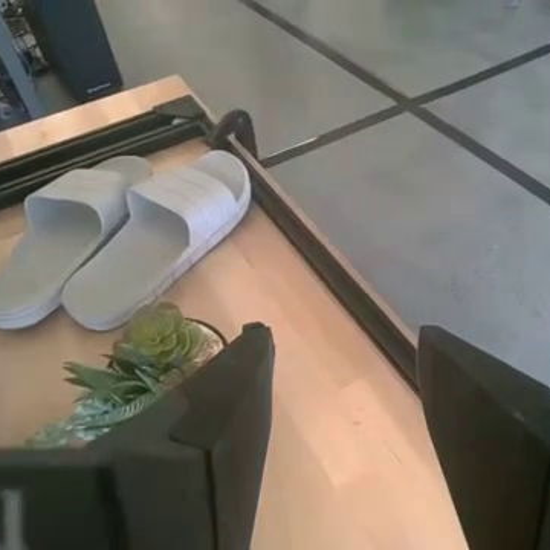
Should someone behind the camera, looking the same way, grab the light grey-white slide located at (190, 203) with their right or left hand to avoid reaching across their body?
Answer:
left
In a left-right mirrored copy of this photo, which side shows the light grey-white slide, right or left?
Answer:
right
